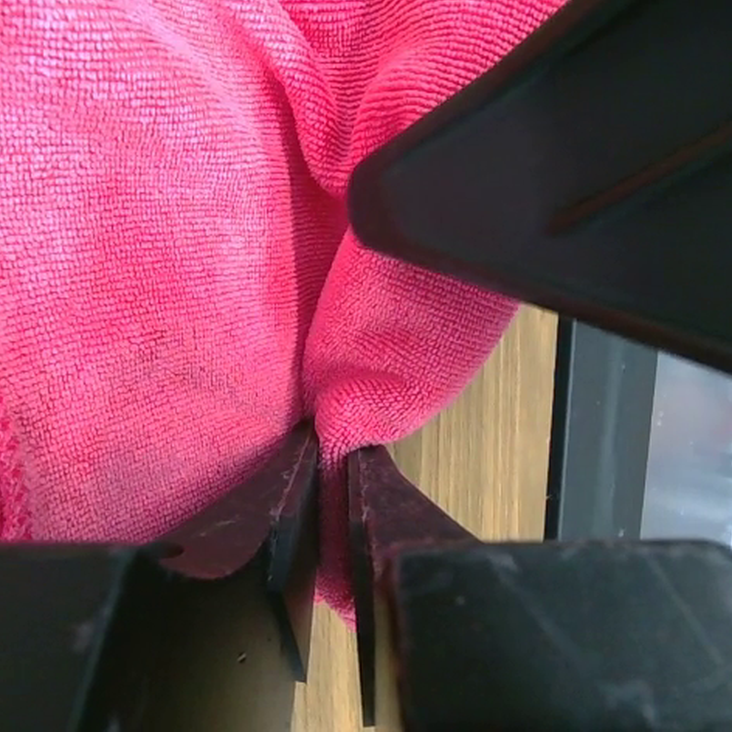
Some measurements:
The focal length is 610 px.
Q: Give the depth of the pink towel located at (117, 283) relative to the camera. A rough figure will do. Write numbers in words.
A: ten centimetres
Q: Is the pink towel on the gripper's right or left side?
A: left
